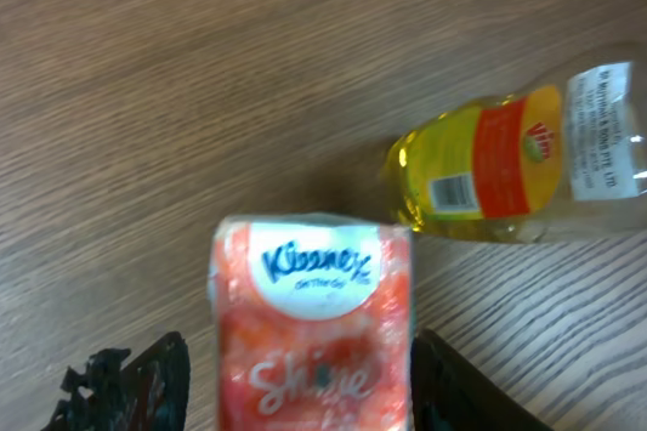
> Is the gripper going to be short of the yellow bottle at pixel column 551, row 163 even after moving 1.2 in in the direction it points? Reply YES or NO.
YES
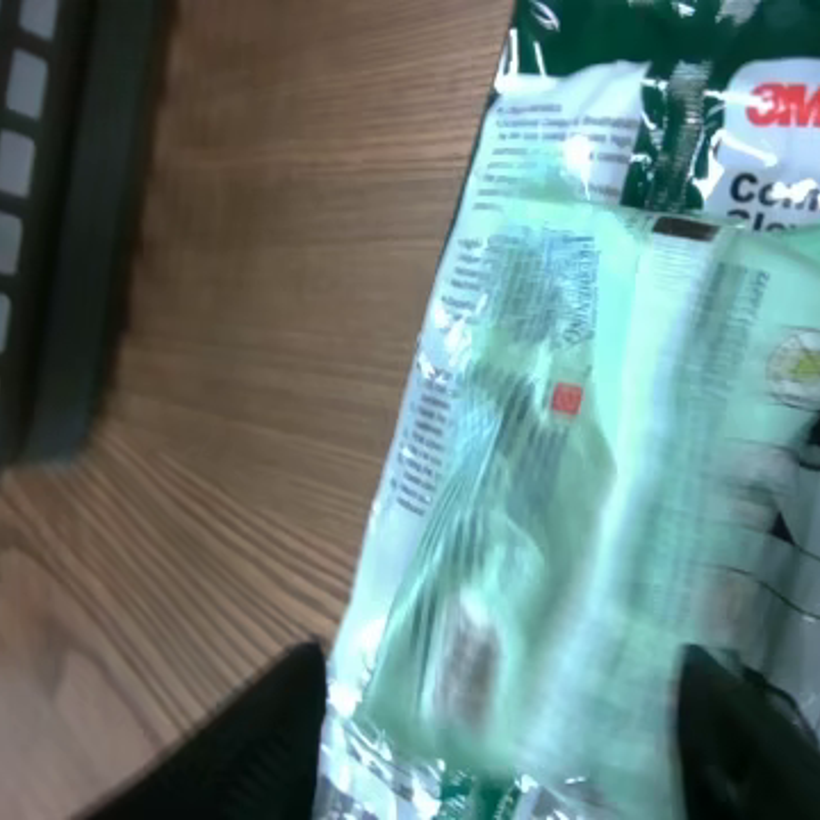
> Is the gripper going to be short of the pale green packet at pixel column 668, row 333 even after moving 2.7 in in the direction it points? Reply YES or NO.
NO
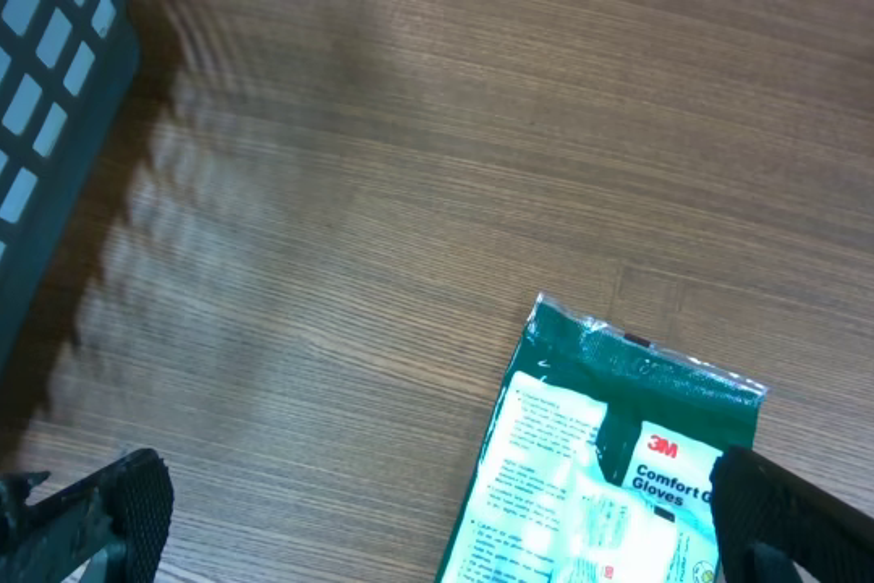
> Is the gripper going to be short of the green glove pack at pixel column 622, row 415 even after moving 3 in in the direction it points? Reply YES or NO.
YES
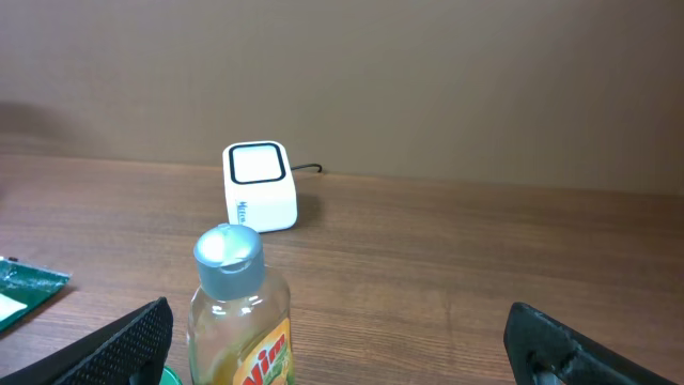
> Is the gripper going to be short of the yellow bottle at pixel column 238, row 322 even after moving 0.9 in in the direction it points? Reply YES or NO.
YES
